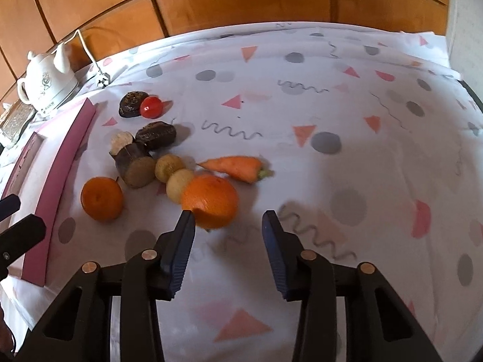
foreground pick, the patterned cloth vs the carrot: the carrot
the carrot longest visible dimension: 2.5 inches
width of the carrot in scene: 0.7 inches
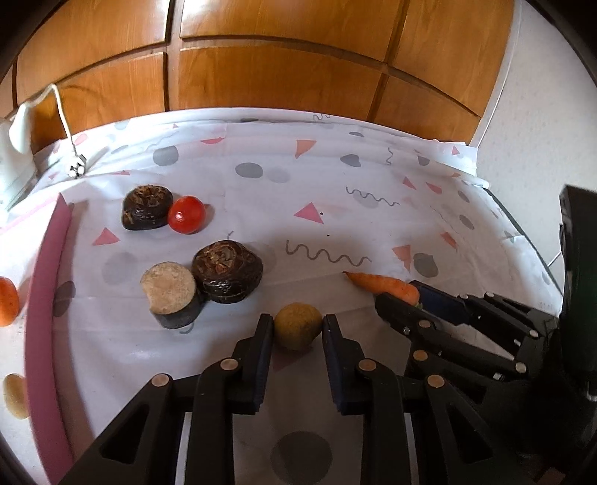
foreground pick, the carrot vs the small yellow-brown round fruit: the small yellow-brown round fruit
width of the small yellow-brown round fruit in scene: 0.9 inches
